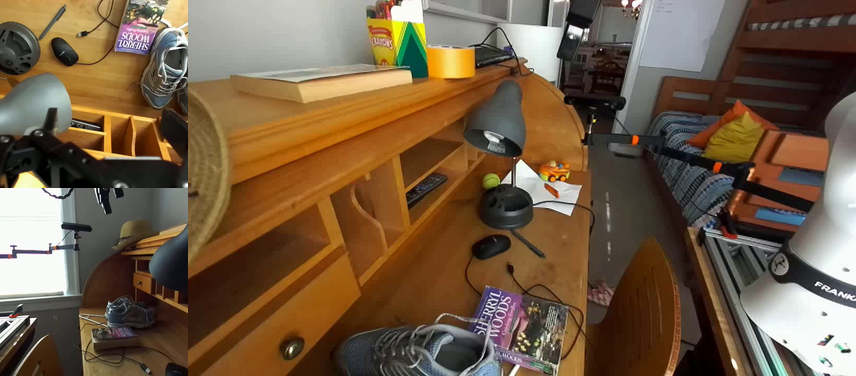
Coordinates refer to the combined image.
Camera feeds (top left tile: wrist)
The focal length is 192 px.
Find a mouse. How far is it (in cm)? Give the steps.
Position in the image: (64, 51)
Edge pixels: (52, 39), (74, 64)
Apparent size = √((74 - 52)² + (64 - 39)²) = 33 px
Real size ≈ 10.7 cm
Depth = focal length × real size / apparent size = 192 × 10.7 / 33 = 62.3 cm
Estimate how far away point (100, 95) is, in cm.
71.5
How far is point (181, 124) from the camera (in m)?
0.13
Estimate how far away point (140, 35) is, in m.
0.54
